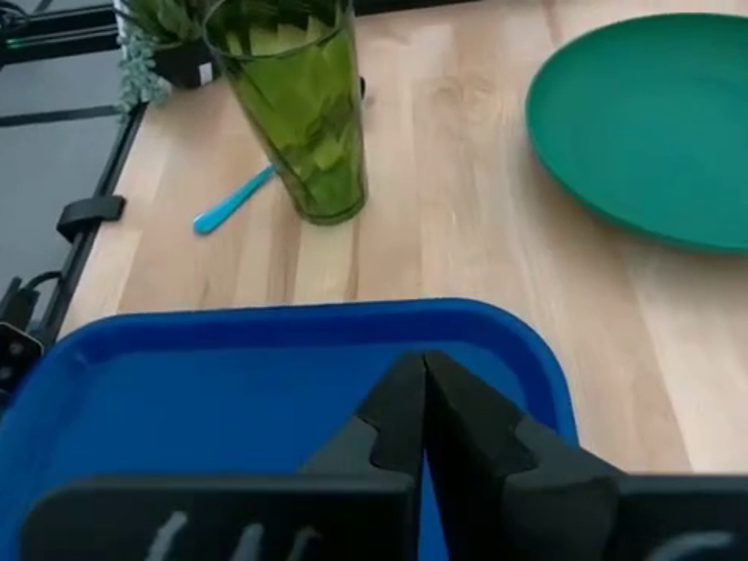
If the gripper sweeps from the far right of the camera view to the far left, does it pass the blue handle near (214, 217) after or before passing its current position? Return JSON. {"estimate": "after"}
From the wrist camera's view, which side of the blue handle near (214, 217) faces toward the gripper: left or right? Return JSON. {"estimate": "right"}
